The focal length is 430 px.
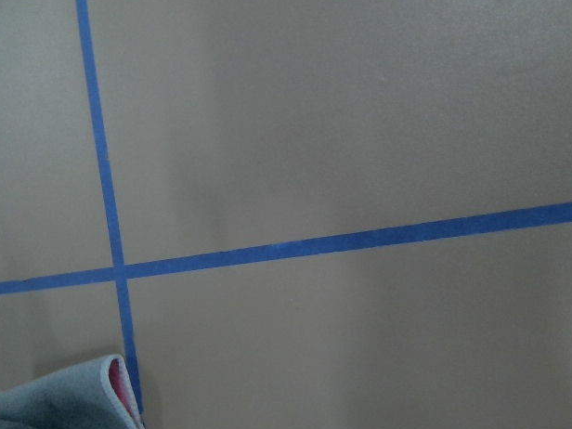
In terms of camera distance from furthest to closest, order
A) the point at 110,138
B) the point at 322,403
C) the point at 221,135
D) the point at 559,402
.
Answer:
the point at 110,138 > the point at 221,135 > the point at 322,403 > the point at 559,402

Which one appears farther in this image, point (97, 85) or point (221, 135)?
point (97, 85)

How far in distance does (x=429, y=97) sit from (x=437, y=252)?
0.284 ft

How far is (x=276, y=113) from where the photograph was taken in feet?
0.882

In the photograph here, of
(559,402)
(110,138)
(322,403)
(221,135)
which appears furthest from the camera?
(110,138)

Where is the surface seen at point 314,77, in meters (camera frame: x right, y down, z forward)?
(0.017, -0.083, 0.260)

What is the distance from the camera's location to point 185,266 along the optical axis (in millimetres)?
293

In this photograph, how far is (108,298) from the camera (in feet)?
1.034

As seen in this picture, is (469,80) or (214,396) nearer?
(469,80)

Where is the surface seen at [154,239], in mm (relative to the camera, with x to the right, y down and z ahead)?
(-92, 17, 301)

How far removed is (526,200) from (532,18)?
94 mm

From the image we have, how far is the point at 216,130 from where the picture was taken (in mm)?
283

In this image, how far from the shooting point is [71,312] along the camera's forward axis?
0.327 meters

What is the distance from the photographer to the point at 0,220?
13.85 inches

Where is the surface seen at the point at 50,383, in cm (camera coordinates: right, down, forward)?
(-16.5, 11.8, 30.0)

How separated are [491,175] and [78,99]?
289 millimetres

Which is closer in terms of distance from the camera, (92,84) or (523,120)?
(523,120)

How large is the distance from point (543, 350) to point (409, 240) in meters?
0.087

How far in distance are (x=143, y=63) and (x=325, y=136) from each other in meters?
0.144

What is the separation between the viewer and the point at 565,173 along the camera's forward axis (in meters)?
0.217

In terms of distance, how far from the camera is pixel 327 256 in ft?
0.850

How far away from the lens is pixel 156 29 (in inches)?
11.72

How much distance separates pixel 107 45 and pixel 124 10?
28mm
